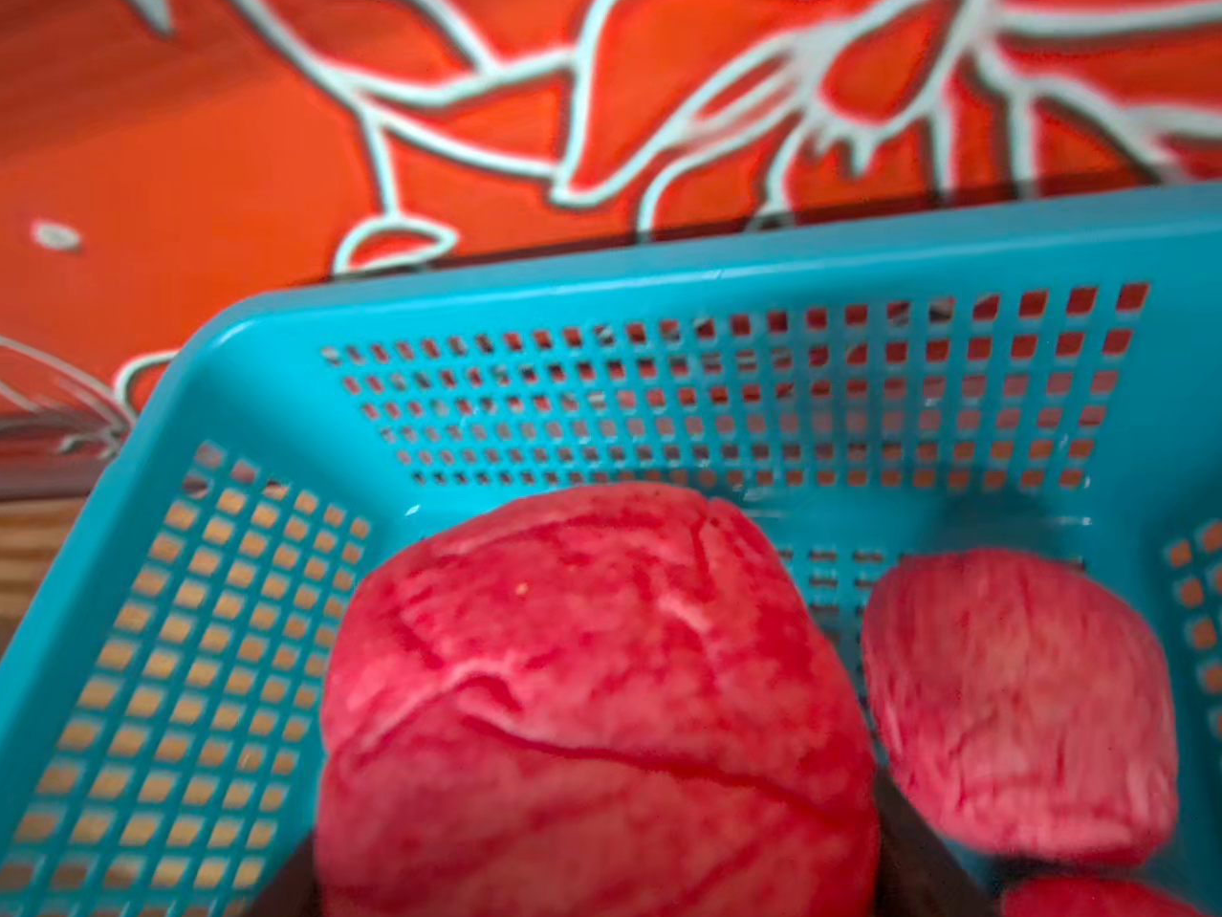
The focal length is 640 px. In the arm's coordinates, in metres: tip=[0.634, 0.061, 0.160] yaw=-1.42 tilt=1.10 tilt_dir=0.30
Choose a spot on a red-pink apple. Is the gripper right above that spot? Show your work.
Red-pink apple: pixel (597, 737)
Spot straight below the gripper: (625, 769)
Gap right in the picture ~ 0.010 m (as if seen from straight overhead; perspective puts the point's pixel left of the landing spot)
Gap up in the picture ~ -0.003 m
Picture right, in the arm's axes = (cos(yaw), sin(yaw)) = (cos(-1.42), sin(-1.42)) = (0.150, -0.989)
Picture up, in the arm's axes = (-sin(yaw), cos(yaw)) = (0.989, 0.150)
Move = gap right * picture right + gap up * picture up = 0.010 * (0.150, -0.989) + (-0.003) * (0.989, 0.150) = (-0.001, -0.010) m
Goal = tip + move = (0.634, 0.061) + (-0.001, -0.010) = (0.633, 0.051) m
Length of the move = sqrt((-0.001)**2 + (-0.010)**2) = 0.010 m
Lined up (within 0.02 m)? 0.010 < 0.02, so yes
